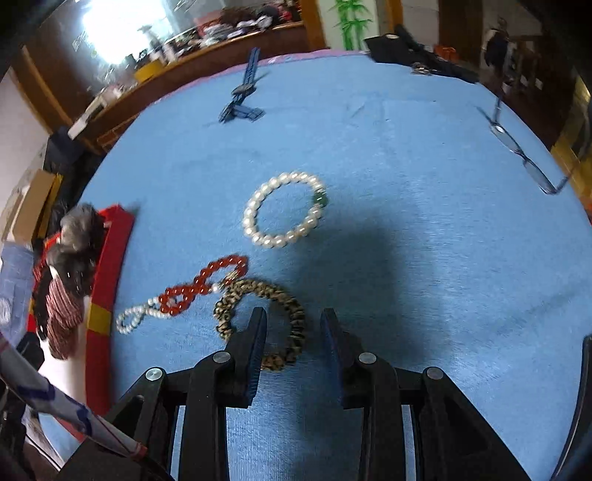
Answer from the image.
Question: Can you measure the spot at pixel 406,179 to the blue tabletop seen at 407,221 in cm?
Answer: 4.6 cm.

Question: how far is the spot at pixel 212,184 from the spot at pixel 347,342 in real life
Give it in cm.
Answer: 19.6 cm.

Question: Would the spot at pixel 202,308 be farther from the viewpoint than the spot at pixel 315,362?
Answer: Yes.

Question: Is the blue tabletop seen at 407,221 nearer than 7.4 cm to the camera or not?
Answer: No.

